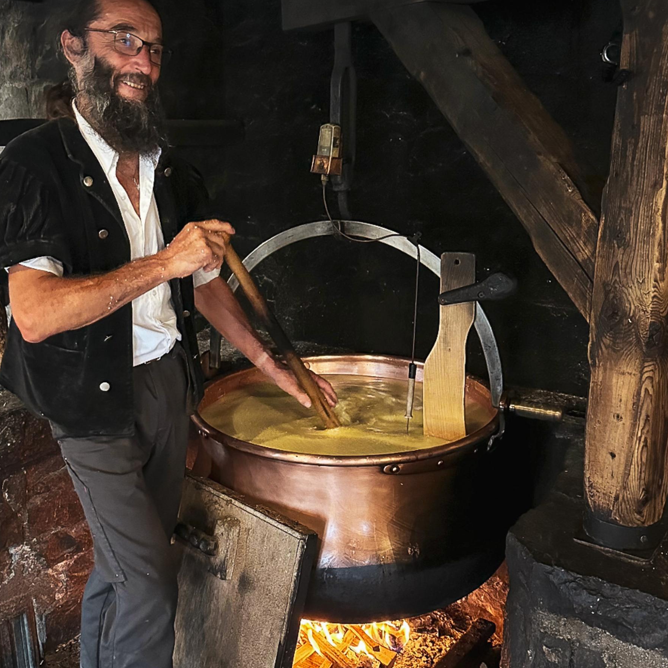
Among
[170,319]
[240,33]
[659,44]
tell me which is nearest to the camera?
[659,44]

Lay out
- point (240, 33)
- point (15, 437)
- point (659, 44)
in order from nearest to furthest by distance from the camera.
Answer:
point (659, 44)
point (15, 437)
point (240, 33)

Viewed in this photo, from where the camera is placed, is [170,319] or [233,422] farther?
[233,422]

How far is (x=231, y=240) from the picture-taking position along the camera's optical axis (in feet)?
11.1

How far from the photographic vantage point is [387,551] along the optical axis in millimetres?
1981

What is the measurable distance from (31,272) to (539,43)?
1783 mm

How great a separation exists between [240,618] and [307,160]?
1.87 metres

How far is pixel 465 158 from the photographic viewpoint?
8.61 feet

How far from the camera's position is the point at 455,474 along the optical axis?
203 centimetres

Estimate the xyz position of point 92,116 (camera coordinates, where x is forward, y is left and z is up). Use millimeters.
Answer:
(1710, 573, 515)

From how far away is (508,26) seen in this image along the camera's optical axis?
2450 millimetres

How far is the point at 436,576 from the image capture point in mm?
2061

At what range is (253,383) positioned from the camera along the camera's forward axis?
107 inches

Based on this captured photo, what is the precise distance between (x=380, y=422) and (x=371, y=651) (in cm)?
82

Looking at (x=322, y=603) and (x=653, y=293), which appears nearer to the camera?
(x=653, y=293)

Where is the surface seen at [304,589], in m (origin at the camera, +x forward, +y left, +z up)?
(1.92, 0.08, -0.67)

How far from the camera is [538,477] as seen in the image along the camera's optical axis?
253cm

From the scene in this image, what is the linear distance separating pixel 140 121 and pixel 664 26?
1.15 m

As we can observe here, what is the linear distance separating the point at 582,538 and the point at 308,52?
2.18 meters

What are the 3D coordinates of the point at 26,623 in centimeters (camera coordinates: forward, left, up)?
(244, 105, -98)

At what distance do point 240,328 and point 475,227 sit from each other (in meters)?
0.99

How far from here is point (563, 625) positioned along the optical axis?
1.55 metres

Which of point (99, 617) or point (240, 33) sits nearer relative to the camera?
point (99, 617)
